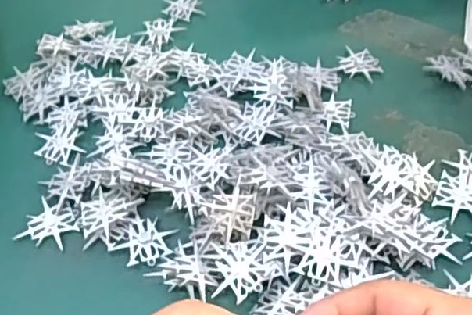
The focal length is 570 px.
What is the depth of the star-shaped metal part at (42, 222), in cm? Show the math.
Endpoints: (12, 239), (79, 229)
Physical size: about 4.3 cm
Size in the image = sqrt((79 - 12)^2 + (239 - 229)^2) = 68 px
Depth = focal length * physical size / size in the image = 570 * 4.3 / 68 = 36.0 cm
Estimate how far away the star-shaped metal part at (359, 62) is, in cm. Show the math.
Endpoints: (337, 57), (383, 70)
Physical size: about 3.7 cm
Size in the image = sqrt((383 - 337)^2 + (70 - 57)^2) = 48 px
Depth = focal length * physical size / size in the image = 570 * 3.7 / 48 = 43.9 cm
